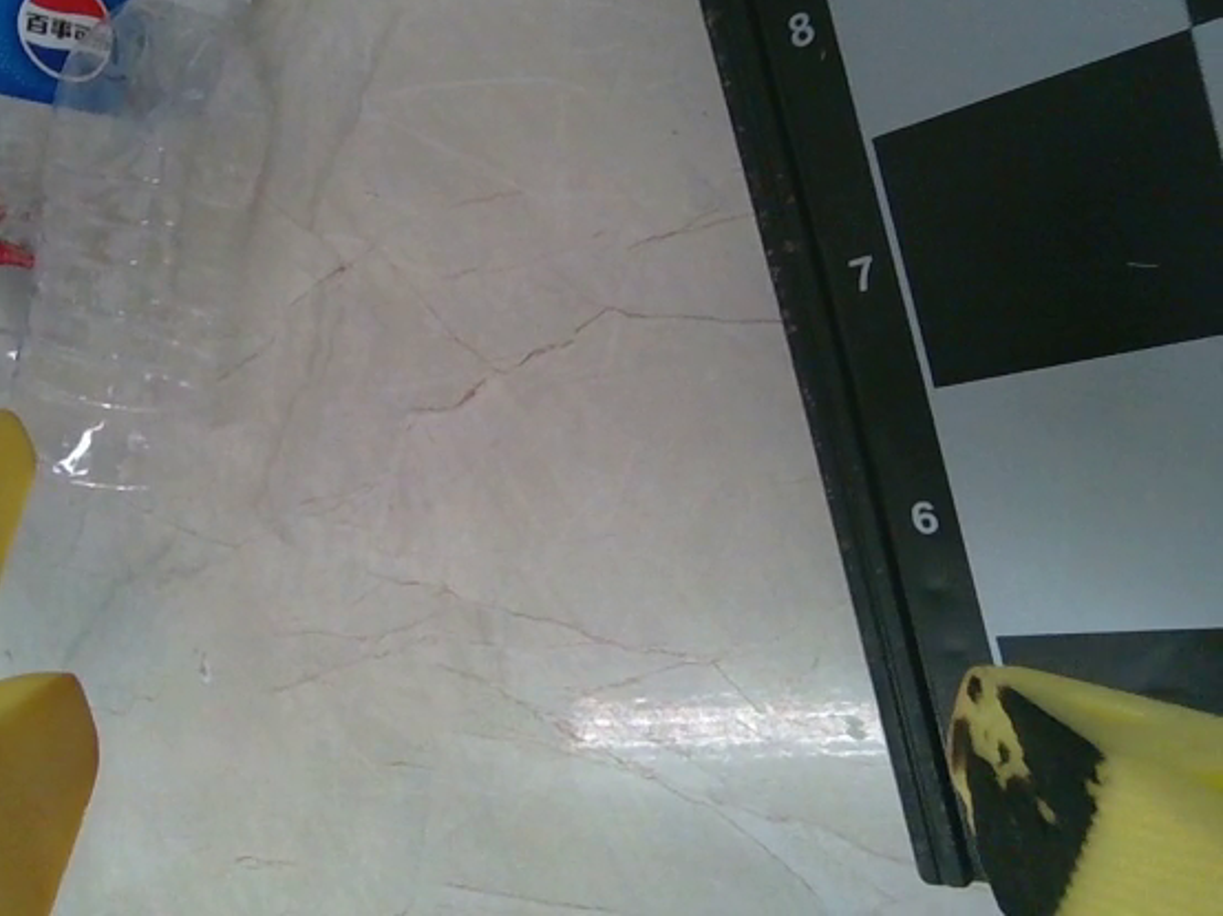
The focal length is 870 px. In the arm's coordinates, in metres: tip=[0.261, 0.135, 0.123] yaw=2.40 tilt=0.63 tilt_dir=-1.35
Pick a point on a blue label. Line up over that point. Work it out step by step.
Blue label: at (3, 1)
Going straight down, the gripper lands at: (787, 496)
Gap right in the picture ≈ -0.195 m
Gap up in the picture ≈ 0.125 m
Picture right, in the arm's axes = (cos(yaw), sin(yaw)) = (cos(2.40), sin(2.40)) = (-0.737, 0.675)
Picture up, in the arm's axes = (-sin(yaw), cos(yaw)) = (-0.675, -0.737)
Move = gap right × picture right + gap up × picture up = -0.195 × (-0.737, 0.675) + 0.125 × (-0.675, -0.737) = (0.059, -0.224) m
Target = tip + move = (0.261, 0.135) + (0.059, -0.224) = (0.320, -0.089) m
Length of the move = √(0.059² + (-0.224)²) = 0.232 m
Lined up before moving (within 0.02 m)? 0.232 ≥ 0.02, so no
